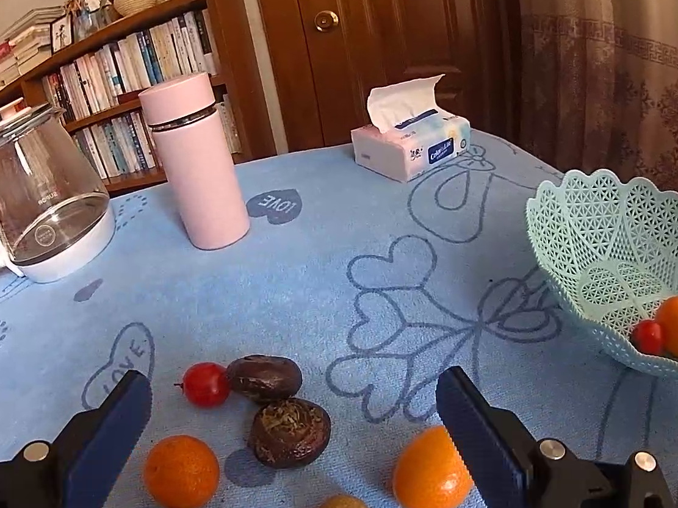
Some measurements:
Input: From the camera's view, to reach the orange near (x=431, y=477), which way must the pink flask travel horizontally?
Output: right
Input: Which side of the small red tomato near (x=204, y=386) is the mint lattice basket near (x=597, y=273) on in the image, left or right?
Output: right
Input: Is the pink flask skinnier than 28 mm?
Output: no
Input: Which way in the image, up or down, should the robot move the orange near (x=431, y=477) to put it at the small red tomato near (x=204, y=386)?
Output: up
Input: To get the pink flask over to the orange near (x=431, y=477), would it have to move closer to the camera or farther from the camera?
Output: closer
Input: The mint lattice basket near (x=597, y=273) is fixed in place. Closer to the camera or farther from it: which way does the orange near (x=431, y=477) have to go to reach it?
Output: farther
